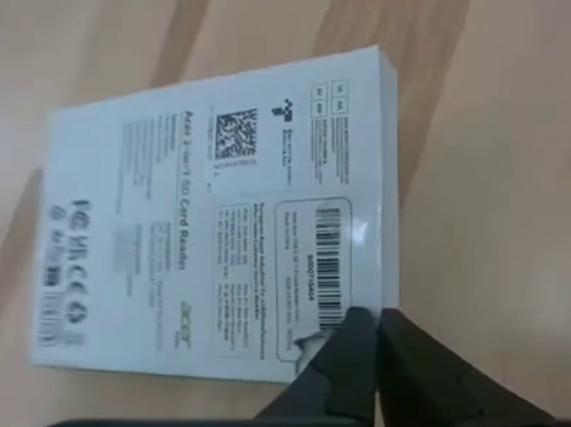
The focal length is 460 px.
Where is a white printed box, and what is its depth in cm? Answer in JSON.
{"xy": [215, 221], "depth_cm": 12.5}
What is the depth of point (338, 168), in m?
0.115
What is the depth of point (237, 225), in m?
0.122
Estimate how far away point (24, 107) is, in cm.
16.9
